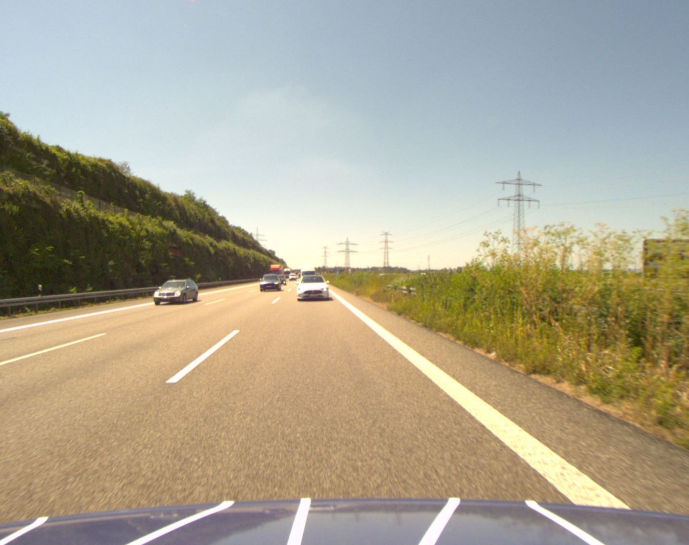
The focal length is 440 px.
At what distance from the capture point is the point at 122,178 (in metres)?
53.0

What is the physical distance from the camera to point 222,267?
247 feet

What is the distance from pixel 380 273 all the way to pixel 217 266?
54.7m

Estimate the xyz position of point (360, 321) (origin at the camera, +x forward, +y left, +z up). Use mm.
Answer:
(14736, -431, -1638)

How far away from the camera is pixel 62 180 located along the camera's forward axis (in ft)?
127

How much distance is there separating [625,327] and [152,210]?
2524 inches

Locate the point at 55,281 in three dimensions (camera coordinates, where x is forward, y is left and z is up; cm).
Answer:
(2605, 1834, -57)

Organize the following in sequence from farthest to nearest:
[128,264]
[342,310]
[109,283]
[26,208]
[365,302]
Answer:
[128,264] → [109,283] → [26,208] → [365,302] → [342,310]

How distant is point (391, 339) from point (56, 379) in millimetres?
7100

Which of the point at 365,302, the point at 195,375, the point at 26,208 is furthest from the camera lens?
the point at 26,208

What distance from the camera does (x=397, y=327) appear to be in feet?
43.3

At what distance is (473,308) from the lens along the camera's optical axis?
10178 millimetres

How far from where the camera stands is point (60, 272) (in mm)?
26763

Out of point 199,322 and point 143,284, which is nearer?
point 199,322

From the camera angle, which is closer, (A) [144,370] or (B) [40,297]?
(A) [144,370]

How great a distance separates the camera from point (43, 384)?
6675 millimetres

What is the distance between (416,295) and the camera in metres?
17.5

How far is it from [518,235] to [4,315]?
23.0m

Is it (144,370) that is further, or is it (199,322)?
(199,322)

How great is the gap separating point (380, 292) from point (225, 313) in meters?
9.23

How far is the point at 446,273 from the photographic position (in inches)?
649

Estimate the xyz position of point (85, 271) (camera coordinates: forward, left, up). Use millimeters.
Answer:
(29873, 18760, 49)

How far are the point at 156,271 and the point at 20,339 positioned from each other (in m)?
33.8
